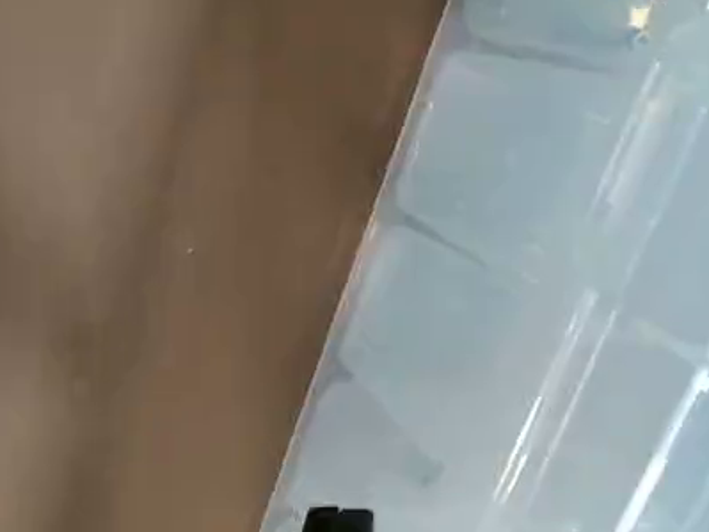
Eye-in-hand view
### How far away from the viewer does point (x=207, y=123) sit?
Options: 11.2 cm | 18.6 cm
18.6 cm

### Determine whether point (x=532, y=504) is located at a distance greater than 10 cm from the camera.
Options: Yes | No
Yes

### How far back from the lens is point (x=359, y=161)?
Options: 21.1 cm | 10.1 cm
21.1 cm

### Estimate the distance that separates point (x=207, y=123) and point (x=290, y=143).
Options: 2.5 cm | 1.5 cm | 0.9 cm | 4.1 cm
2.5 cm

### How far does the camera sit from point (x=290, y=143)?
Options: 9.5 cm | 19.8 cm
19.8 cm

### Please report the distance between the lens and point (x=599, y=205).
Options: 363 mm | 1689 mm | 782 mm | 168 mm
168 mm

